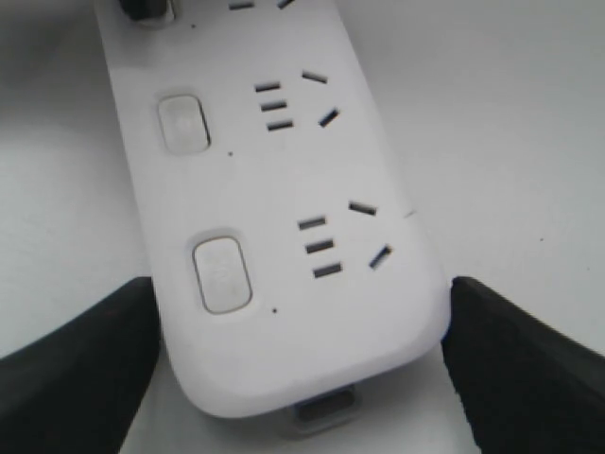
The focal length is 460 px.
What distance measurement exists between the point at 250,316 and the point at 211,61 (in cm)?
6.4

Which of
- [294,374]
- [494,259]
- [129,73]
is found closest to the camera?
[294,374]

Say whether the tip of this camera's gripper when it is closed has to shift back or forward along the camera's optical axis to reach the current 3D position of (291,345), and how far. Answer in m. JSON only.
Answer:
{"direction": "back", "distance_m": 0.023}

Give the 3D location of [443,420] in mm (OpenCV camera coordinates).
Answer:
(39, 59, 129)

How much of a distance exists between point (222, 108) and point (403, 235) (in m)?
0.05

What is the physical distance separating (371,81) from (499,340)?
0.10 meters

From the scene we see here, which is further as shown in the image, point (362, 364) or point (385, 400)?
point (385, 400)

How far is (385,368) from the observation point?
0.324ft

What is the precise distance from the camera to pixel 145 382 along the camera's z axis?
0.11 m

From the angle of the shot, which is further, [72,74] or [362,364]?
[72,74]

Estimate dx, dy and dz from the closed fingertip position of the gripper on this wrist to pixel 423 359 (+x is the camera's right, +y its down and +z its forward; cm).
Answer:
(3.3, 1.2, 1.4)

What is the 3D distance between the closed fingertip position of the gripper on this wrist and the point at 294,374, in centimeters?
2.5

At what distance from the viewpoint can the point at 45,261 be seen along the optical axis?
13.0 cm

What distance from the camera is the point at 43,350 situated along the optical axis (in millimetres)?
80

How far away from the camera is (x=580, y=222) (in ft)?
0.52

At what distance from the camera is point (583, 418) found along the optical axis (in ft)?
0.22

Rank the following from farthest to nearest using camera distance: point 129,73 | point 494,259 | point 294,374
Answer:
point 494,259, point 129,73, point 294,374

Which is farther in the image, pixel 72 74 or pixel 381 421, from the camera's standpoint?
pixel 72 74

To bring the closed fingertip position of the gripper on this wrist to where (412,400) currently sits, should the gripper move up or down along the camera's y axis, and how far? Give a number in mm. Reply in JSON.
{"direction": "down", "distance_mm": 22}

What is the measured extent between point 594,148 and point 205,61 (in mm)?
141

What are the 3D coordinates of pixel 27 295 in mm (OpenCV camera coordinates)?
(-73, 24, 126)

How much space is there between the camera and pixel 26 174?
0.453ft

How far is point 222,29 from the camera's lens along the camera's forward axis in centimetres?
12.2

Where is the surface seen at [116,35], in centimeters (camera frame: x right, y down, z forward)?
(-4.7, -4.4, 12.0)

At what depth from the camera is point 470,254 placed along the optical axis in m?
0.15

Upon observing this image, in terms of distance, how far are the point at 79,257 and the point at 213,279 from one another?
0.05 meters
